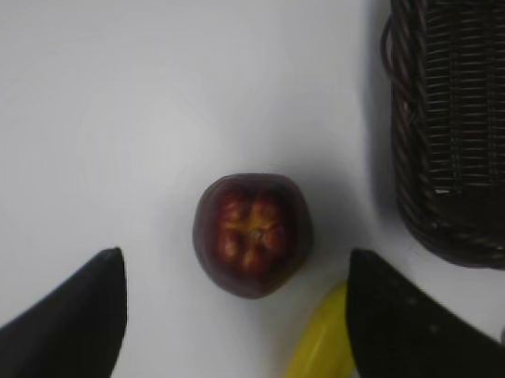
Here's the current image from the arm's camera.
Question: By how much should the gripper move forward to bring its tips level with the yellow banana, in millimetres? No need to be exact. Answer in a sentence.
Answer: I'd say 99 mm.

Question: How deep is the apple relative to the fingertips, in the gripper's pointing direction, in millimetres? No need to be exact. Answer in a sentence.
Answer: I'd say 101 mm.

Question: Vertical misalignment, gripper frame, to the yellow banana: how much and which way, in millimetres? No need to be exact. Tell me briefly.
Answer: Approximately 124 mm down.

Question: Which way should I jog the tool to line it up with the apple, left or right? Tell me briefly.
Answer: Right, judging by the image.

